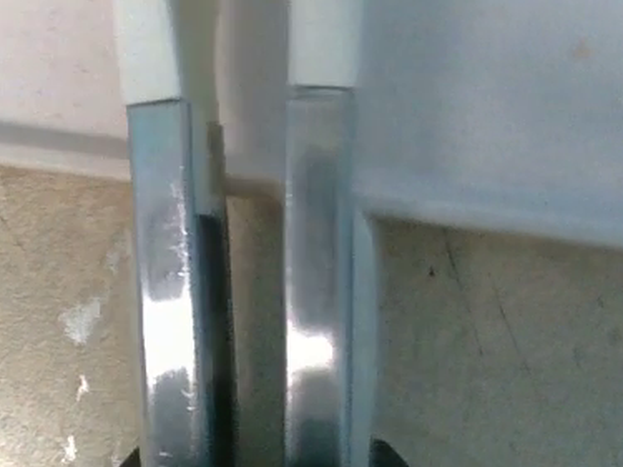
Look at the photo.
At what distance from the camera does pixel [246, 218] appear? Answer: Approximately 10.0 cm
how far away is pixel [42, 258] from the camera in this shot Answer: Approximately 9.7 cm
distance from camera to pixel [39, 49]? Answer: Approximately 9.8 cm
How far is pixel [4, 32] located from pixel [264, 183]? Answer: Approximately 4.7 cm
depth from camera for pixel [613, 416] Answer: Approximately 10.2 cm
